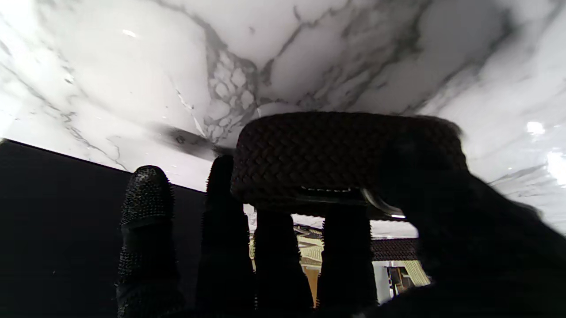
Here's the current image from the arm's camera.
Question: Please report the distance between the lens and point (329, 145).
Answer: Around 9.0 cm.

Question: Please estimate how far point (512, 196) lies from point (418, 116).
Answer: Best guess: 16.3 cm.

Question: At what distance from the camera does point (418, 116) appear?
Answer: It's about 10.5 cm away.

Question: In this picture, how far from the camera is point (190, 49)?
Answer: I'd say 7.8 cm.

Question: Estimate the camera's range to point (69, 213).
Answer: Looks like 13.7 cm.

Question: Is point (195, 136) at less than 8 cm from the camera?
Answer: Nope

